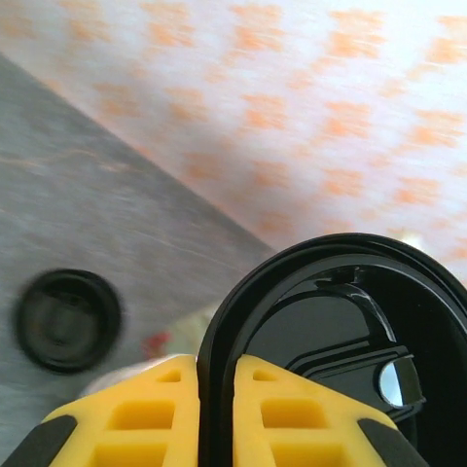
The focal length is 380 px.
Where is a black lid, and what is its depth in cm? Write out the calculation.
Pixel: (69, 316)
Edge pixels: (15, 321), (121, 321)
Span in pixels = 121 - 15 = 106 px
Real span ≈ 8.7 cm
Depth = focal length × real span / span in pixels = 380 × 8.7 / 106 = 31.2 cm
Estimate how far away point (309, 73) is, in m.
0.405
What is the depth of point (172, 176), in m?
0.546
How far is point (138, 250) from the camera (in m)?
0.461
